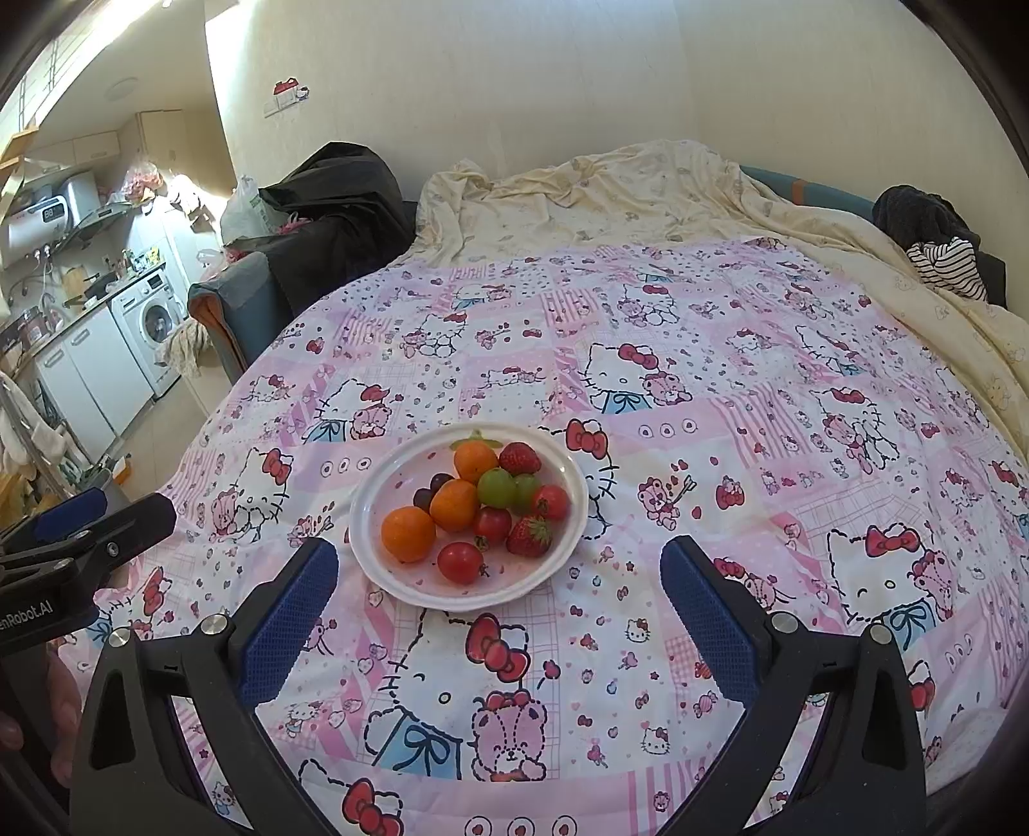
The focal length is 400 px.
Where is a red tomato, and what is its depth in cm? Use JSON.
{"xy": [458, 561], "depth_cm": 28.0}
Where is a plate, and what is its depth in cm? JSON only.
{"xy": [391, 483], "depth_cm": 36.2}
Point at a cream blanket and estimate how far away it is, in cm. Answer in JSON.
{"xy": [655, 193], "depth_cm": 112.7}
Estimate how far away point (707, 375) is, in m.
0.400
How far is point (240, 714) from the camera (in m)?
0.041
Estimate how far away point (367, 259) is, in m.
1.090
